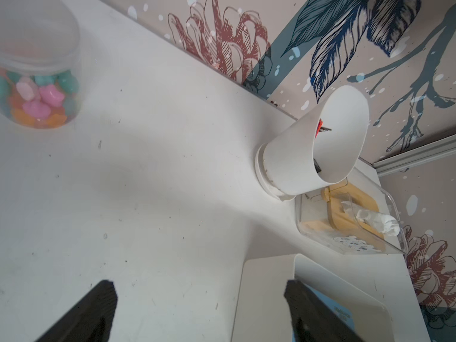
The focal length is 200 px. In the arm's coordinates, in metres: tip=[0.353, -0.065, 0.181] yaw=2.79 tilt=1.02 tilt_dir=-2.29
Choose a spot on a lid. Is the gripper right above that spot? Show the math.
Lid: at (25, 34)
Where the gripper would land: (126, 282)
Error right in the picture ≈ -0.130 m
Error up in the picture ≈ 0.176 m
Picture right, in the arm's axes = (cos(yaw), sin(yaw)) = (cos(2.79), sin(2.79)) = (-0.939, 0.344)
Picture up, in the arm's axes = (-sin(yaw), cos(yaw)) = (-0.344, -0.939)
Move = error right × picture right + error up × picture up = -0.130 × (-0.939, 0.344) + 0.176 × (-0.344, -0.939) = (0.062, -0.210) m
Target = tip + move = (0.353, -0.065) + (0.062, -0.210) = (0.415, -0.275) m
Distance to move = √(0.062² + (-0.210)²) = 0.219 m
Lined up (within 0.02 m)? 0.219 ≥ 0.02, so no
